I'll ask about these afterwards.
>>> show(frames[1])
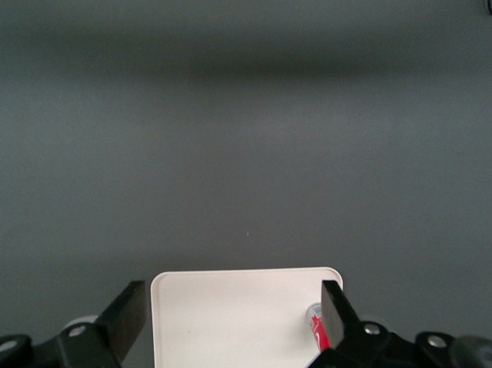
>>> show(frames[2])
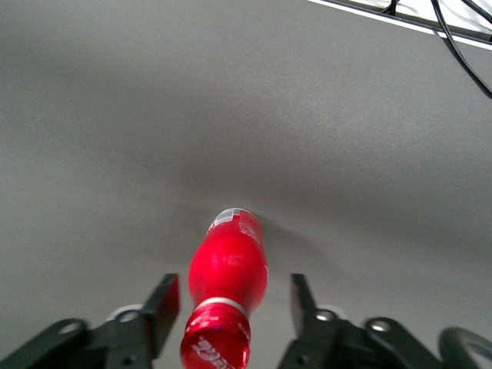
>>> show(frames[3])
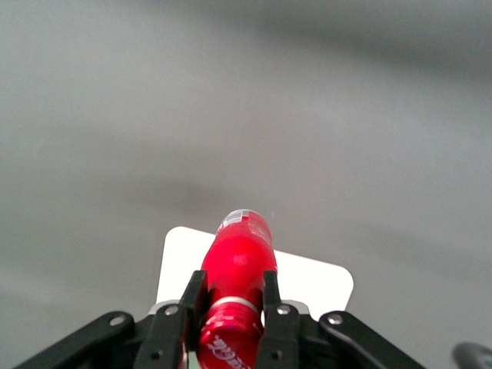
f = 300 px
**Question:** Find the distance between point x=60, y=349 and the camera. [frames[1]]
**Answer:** From the look of it, point x=60, y=349 is 8.8cm from the camera.

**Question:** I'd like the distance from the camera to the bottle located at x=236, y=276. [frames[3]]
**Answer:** The distance from the camera to the bottle located at x=236, y=276 is 14.4cm.

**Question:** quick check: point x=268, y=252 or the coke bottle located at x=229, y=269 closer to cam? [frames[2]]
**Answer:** For point x=268, y=252 versus the coke bottle located at x=229, y=269, closer to the camera is the coke bottle located at x=229, y=269.

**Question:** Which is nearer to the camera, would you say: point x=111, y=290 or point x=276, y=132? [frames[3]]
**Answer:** Between point x=111, y=290 and point x=276, y=132, the one that comes first in depth is point x=276, y=132.

